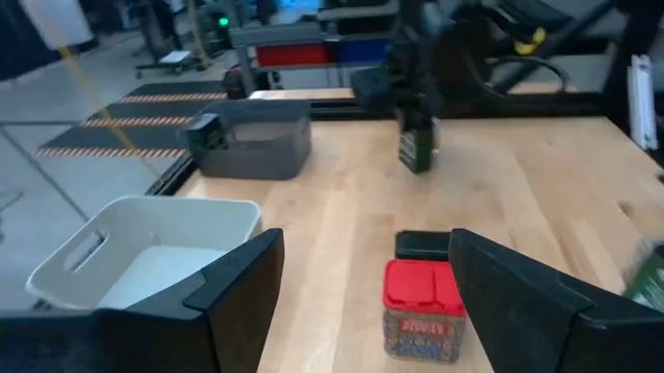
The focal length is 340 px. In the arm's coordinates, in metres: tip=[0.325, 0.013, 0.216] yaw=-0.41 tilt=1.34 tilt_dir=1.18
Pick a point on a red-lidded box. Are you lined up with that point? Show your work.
Red-lidded box: at (421, 309)
Going straight down, the gripper lands: below the picture
Error right in the picture ≈ 0.041 m
Error up in the picture ≈ 0.078 m
Picture right, in the arm's axes = (cos(yaw), sin(yaw)) = (cos(-0.41), sin(-0.41)) = (0.917, -0.399)
Picture up, in the arm's axes = (-sin(yaw), cos(yaw)) = (0.399, 0.917)
Move = error right × picture right + error up × picture up = 0.041 × (0.917, -0.399) + 0.078 × (0.399, 0.917) = (0.069, 0.055) m
Target = tip + move = (0.325, 0.013) + (0.069, 0.055) = (0.394, 0.068) m
Distance to move = √(0.069² + 0.055²) = 0.088 m
Lined up (within 0.02 m)? 0.088 ≥ 0.02, so no
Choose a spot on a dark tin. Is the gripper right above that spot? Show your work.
Dark tin: at (424, 246)
Going straight down, the gripper lands: below the picture
Error right in the picture ≈ 0.057 m
Error up in the picture ≈ 0.136 m
Picture right, in the arm's axes = (cos(yaw), sin(yaw)) = (cos(-0.41), sin(-0.41)) = (0.917, -0.399)
Picture up, in the arm's axes = (-sin(yaw), cos(yaw)) = (0.399, 0.917)
Move = error right × picture right + error up × picture up = 0.057 × (0.917, -0.399) + 0.136 × (0.399, 0.917) = (0.107, 0.102) m
Target = tip + move = (0.325, 0.013) + (0.107, 0.102) = (0.432, 0.115) m
Distance to move = √(0.107² + 0.102²) = 0.148 m
Lined up (within 0.02 m)? 0.148 ≥ 0.02, so no
